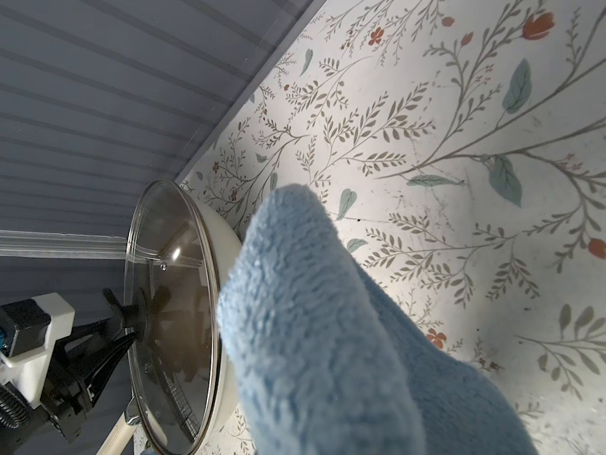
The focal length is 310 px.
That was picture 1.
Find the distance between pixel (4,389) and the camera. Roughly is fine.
Roughly 25 centimetres.
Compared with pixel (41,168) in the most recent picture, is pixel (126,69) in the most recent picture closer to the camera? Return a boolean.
True
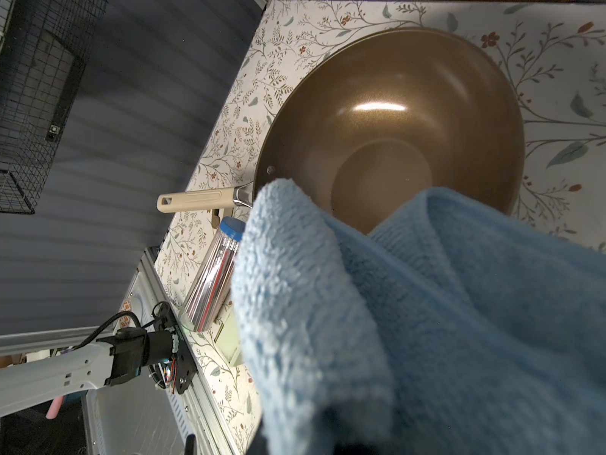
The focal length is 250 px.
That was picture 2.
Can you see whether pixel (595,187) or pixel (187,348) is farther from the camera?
Pixel (187,348).
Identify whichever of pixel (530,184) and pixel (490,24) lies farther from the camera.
Pixel (490,24).
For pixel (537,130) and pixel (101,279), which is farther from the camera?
Pixel (101,279).
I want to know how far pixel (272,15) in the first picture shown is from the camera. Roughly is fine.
Roughly 39 centimetres.
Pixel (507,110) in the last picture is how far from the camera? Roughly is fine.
Roughly 21 centimetres.
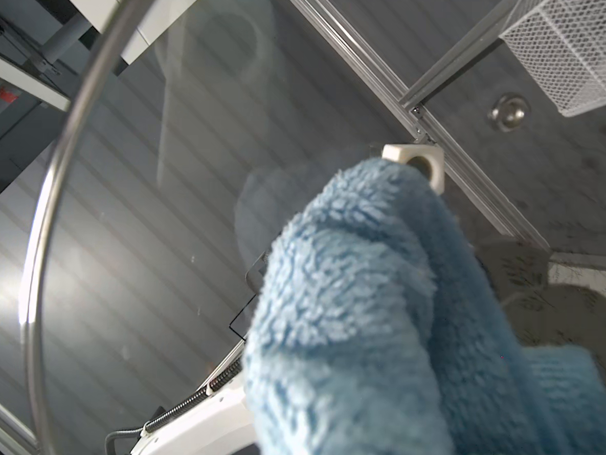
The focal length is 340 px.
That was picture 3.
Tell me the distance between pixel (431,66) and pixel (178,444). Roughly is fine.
Roughly 67 centimetres.
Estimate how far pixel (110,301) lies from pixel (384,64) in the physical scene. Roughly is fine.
Roughly 74 centimetres.
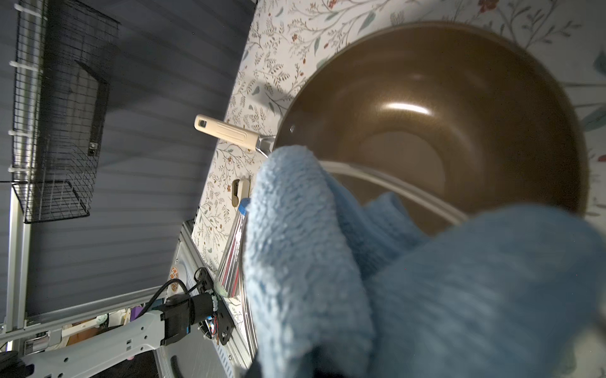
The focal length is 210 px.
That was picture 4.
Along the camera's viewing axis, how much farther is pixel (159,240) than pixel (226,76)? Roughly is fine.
Roughly 10 centimetres.
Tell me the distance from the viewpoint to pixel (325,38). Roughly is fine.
Roughly 39 centimetres.
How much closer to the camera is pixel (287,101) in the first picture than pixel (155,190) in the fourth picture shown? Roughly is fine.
29 centimetres.
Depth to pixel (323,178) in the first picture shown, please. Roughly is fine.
Roughly 32 centimetres.
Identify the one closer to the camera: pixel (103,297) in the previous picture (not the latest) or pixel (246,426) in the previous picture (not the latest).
Pixel (246,426) in the previous picture (not the latest).
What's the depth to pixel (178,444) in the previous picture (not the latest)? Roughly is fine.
Roughly 34 centimetres.
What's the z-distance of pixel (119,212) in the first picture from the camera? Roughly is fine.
Roughly 75 centimetres.
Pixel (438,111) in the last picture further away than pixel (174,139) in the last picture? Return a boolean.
False
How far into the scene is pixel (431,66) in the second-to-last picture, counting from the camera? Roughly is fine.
Roughly 64 centimetres.
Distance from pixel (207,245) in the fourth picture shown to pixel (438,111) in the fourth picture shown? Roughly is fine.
Roughly 65 centimetres.
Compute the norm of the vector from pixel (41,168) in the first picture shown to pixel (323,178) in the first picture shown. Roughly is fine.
Roughly 54 centimetres.
